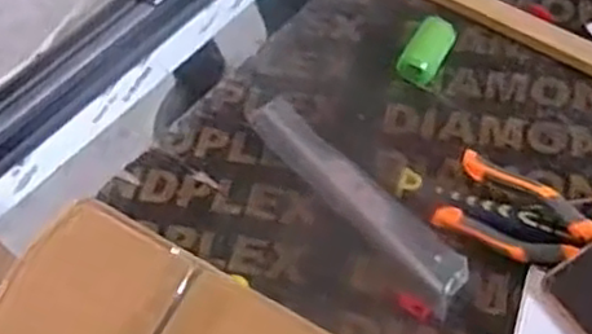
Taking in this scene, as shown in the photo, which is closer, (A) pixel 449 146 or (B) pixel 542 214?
(B) pixel 542 214

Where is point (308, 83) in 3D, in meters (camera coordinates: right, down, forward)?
(0.013, -0.083, 0.823)

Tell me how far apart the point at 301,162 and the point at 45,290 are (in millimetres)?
285

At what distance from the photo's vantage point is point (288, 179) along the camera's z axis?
766 millimetres

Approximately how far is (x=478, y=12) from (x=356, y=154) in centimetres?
22.2

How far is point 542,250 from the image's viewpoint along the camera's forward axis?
2.185 ft

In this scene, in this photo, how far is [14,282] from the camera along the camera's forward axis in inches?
21.51

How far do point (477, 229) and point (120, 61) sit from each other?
363mm

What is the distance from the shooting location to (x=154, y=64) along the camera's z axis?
0.803 meters

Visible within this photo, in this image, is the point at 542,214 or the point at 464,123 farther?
the point at 464,123

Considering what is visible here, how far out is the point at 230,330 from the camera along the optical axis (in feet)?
1.650

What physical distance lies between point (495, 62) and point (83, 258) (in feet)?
1.498

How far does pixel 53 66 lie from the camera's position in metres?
0.768

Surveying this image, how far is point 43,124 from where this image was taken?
2.473 ft

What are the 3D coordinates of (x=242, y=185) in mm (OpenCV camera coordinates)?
(-49, 17, 771)

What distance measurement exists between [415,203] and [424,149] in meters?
0.068

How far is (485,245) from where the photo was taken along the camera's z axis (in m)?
0.685

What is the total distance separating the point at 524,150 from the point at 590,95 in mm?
94

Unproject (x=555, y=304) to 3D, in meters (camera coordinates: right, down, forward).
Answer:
(0.196, 0.104, 0.627)

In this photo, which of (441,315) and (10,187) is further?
(10,187)

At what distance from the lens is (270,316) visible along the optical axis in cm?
50.0
